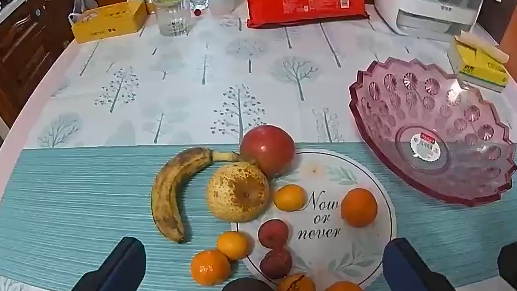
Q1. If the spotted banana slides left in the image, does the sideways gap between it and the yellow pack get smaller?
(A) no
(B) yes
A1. (A) no

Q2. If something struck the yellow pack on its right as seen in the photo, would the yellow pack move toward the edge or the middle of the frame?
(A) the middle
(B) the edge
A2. (A) the middle

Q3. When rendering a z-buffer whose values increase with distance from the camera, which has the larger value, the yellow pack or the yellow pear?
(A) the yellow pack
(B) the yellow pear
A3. (A) the yellow pack

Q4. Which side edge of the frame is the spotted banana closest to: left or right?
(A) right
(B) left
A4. (B) left

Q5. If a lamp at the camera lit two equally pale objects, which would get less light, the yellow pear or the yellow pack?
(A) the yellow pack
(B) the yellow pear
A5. (A) the yellow pack

